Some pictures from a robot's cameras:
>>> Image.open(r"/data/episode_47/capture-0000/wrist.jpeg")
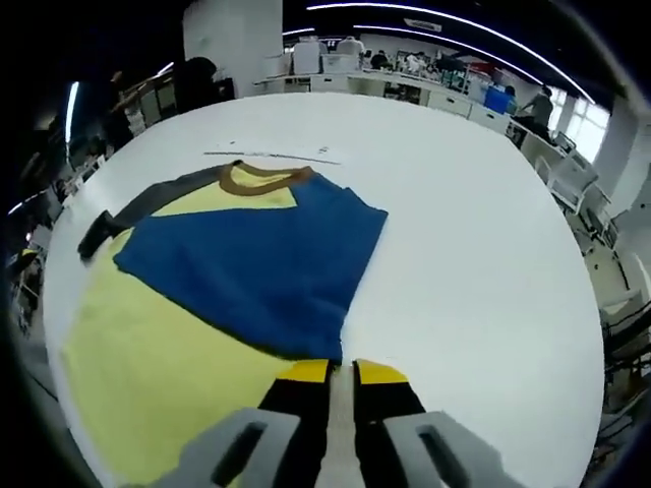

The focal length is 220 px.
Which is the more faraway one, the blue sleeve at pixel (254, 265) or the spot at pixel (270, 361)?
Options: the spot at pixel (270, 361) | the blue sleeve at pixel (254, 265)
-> the blue sleeve at pixel (254, 265)
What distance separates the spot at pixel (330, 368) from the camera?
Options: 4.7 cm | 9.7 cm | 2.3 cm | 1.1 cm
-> 9.7 cm
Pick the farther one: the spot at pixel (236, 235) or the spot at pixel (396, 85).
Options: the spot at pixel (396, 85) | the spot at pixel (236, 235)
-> the spot at pixel (396, 85)
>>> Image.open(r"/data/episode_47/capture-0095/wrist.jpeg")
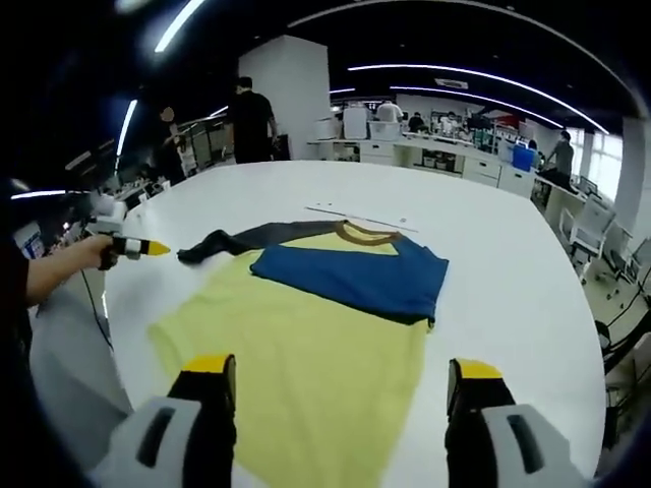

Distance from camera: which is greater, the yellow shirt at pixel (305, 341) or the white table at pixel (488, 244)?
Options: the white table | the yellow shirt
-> the white table
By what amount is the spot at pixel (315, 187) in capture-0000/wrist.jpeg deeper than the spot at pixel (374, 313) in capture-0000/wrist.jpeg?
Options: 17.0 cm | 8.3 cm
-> 8.3 cm
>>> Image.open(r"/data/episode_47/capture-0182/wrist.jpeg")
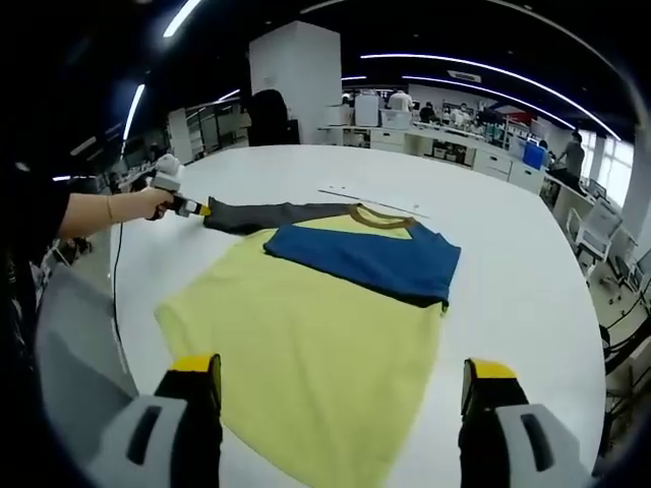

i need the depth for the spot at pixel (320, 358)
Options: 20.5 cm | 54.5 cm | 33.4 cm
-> 20.5 cm
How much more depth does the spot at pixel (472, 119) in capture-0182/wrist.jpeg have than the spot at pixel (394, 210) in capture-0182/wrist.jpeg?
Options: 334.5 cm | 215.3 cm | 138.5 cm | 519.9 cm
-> 334.5 cm
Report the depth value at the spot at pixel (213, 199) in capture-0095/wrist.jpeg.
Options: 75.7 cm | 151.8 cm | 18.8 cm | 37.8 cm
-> 75.7 cm
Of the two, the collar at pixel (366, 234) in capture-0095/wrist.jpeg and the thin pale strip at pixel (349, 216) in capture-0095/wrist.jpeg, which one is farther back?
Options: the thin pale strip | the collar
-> the thin pale strip
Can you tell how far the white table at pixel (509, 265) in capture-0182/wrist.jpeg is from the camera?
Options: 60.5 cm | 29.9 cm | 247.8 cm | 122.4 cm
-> 29.9 cm
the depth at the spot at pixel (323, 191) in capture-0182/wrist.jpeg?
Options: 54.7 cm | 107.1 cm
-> 54.7 cm
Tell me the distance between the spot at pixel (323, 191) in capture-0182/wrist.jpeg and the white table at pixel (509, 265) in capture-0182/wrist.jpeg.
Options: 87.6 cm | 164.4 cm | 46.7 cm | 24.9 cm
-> 46.7 cm
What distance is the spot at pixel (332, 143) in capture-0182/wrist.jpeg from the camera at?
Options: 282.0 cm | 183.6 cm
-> 282.0 cm
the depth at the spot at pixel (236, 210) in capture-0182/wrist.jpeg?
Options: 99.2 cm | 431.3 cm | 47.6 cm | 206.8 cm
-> 47.6 cm
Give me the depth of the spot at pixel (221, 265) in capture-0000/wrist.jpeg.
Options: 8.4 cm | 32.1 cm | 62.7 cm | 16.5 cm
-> 16.5 cm
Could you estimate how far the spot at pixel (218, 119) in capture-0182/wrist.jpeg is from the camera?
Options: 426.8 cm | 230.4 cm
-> 426.8 cm
